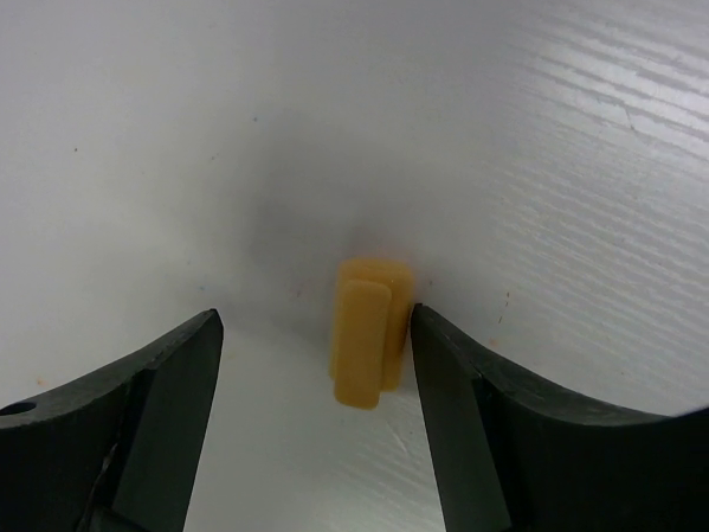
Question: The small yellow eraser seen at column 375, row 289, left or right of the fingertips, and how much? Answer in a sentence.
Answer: To line the gripper up with the small yellow eraser seen at column 375, row 289, it needs to move 2 centimetres right.

